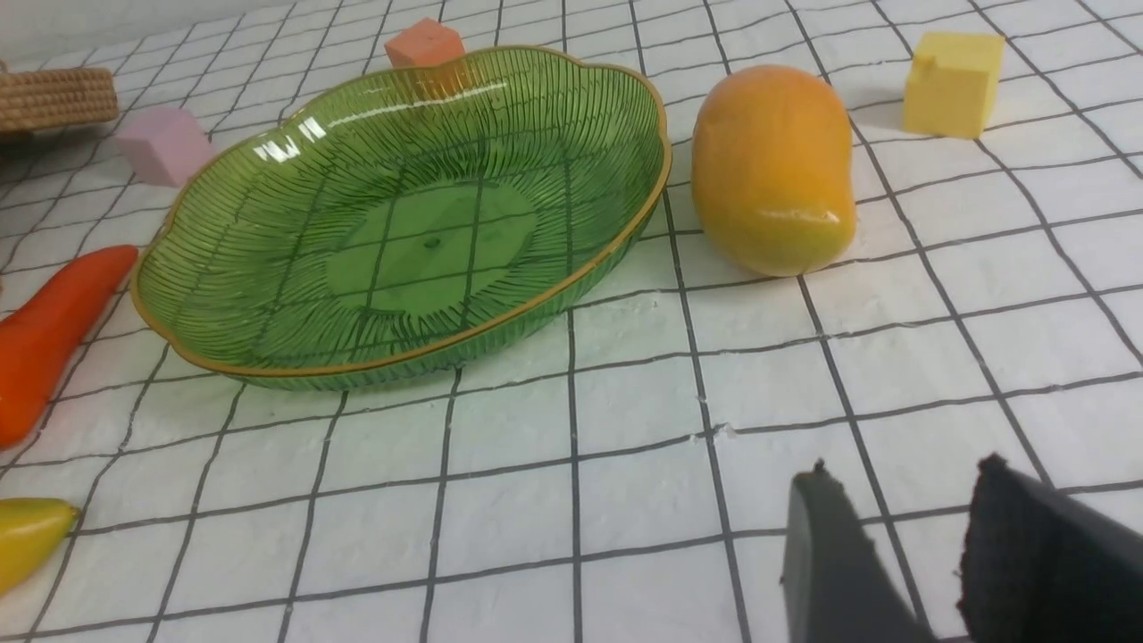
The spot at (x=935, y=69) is 3.1 cm above the table.
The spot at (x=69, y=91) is 5.7 cm above the table.
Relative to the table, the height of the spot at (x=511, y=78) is 2.8 cm.
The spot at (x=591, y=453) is 0.0 cm above the table.
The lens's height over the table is 22.1 cm.
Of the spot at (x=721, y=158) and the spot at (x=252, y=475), the spot at (x=721, y=158) is higher.
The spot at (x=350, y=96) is 3.6 cm above the table.
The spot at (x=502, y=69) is 3.2 cm above the table.
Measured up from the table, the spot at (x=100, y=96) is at 4.4 cm.
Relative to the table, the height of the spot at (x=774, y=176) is 4.9 cm.
